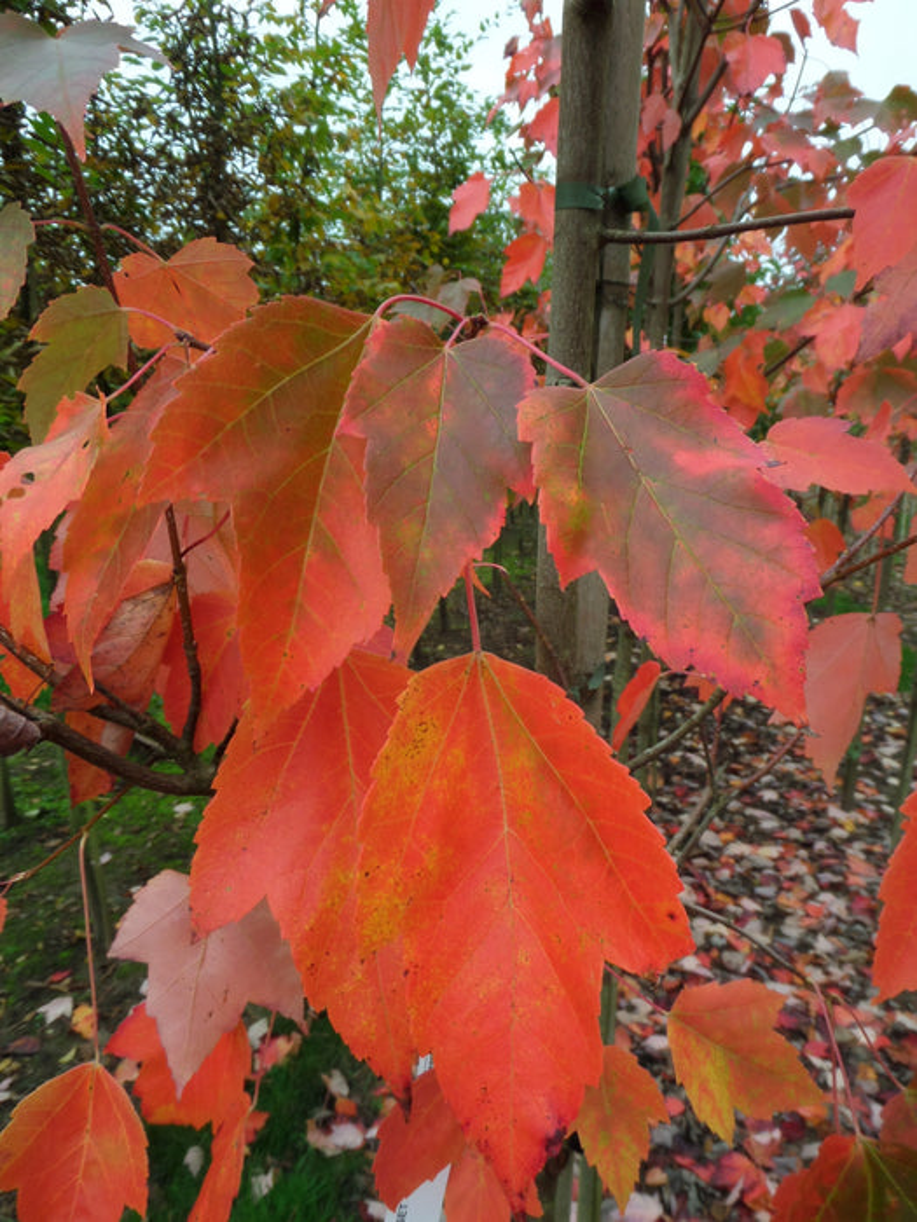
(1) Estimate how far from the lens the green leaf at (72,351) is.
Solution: About 8.7 in.
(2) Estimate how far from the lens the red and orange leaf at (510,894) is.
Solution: About 5.7 in.
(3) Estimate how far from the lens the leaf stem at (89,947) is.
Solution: About 8.0 in.
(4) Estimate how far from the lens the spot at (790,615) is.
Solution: About 5.0 in.
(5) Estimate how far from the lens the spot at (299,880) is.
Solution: About 6.3 in.
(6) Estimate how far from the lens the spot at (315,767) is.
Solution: About 6.6 in.
